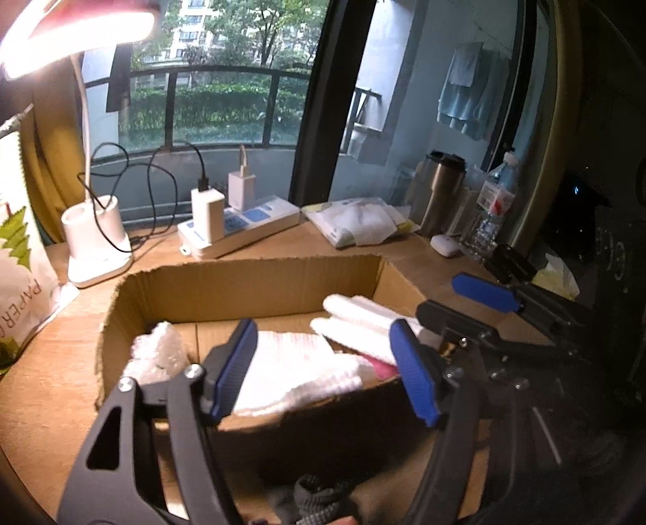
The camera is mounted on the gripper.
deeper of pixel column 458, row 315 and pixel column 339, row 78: Pixel column 339, row 78
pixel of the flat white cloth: column 291, row 368
